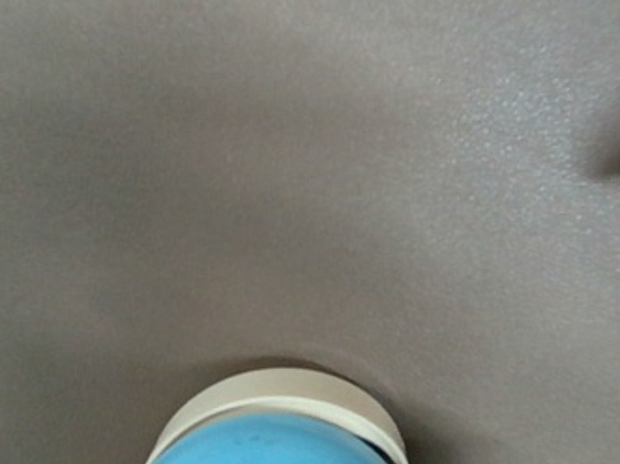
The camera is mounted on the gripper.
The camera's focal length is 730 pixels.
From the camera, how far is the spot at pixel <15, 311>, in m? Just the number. 0.156
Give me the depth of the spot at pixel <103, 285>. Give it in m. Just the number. 0.154
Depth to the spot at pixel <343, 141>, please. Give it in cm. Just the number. 14.9
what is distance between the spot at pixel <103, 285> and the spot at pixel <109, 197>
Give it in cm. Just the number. 1.9
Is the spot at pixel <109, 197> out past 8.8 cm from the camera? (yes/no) Yes.
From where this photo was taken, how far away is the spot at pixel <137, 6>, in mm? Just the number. 146
